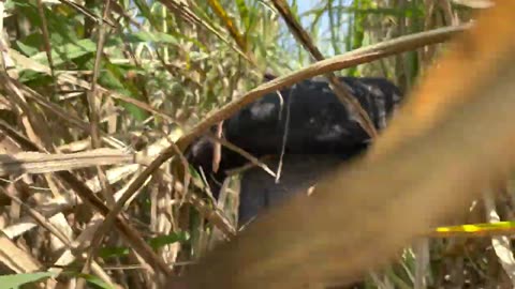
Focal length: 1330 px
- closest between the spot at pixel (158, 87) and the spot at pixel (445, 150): spot at pixel (445, 150)
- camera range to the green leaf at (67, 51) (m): 2.49
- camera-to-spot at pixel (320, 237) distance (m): 1.30
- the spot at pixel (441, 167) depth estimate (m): 1.29
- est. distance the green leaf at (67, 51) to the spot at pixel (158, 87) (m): 0.54
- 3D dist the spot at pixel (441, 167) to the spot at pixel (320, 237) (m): 0.14
